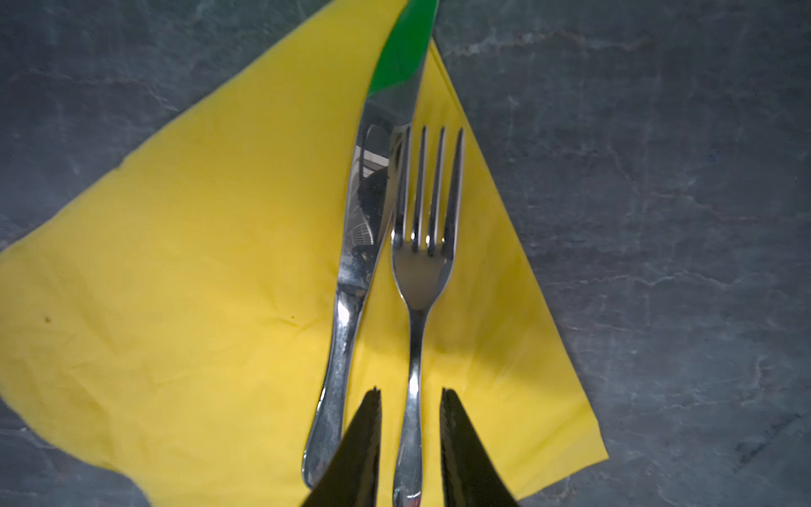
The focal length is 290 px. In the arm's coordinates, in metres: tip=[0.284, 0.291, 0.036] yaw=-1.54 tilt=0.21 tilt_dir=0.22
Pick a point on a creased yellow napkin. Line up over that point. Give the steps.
Creased yellow napkin: pixel (197, 263)
Spot straight below the gripper: (409, 365)
Offset right in the image ≈ -0.080 m
Offset up in the image ≈ 0.039 m
Image right, in the arm's axes = (cos(yaw), sin(yaw)) = (cos(-1.54), sin(-1.54)) = (0.031, -1.000)
Image up, in the arm's axes = (-sin(yaw), cos(yaw)) = (1.000, 0.031)
Move = offset right × image right + offset up × image up = -0.080 × (0.031, -1.000) + 0.039 × (1.000, 0.031) = (0.037, 0.081) m
New position = tip + move = (0.284, 0.291) + (0.037, 0.081) = (0.321, 0.372) m
Length of the move = √(0.037² + 0.081²) = 0.089 m
Lined up already (within 0.02 m)? 0.089 ≥ 0.02, so no
